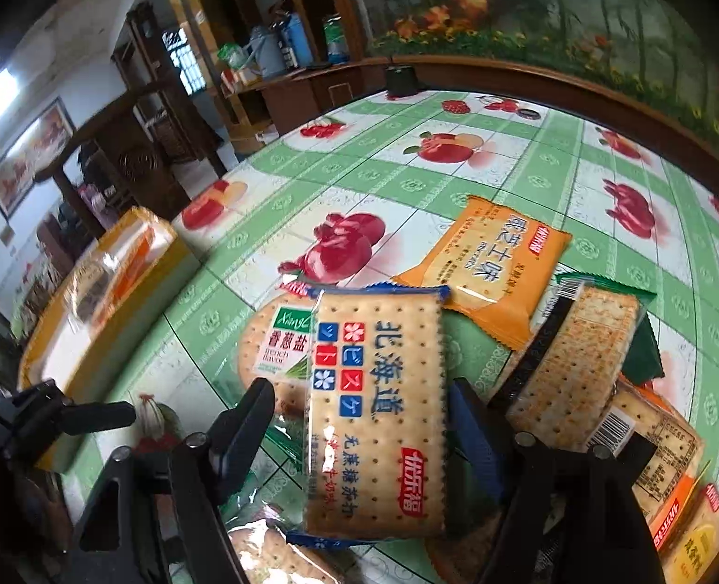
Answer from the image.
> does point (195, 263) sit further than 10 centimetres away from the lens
Yes
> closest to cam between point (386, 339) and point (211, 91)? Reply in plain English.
Going with point (386, 339).
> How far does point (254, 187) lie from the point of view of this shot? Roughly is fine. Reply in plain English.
About 31 centimetres.
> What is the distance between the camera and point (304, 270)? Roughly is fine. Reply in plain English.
Its depth is about 20 centimetres.
